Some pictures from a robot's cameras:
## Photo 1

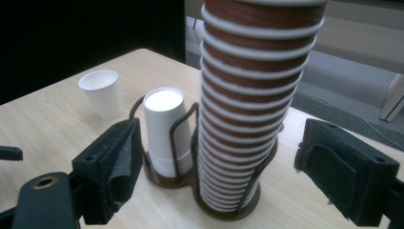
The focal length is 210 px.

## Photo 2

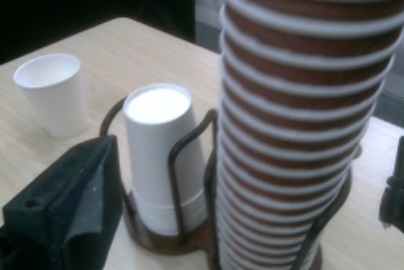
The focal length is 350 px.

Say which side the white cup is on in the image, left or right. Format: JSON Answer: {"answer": "left"}
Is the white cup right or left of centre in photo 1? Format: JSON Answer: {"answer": "left"}
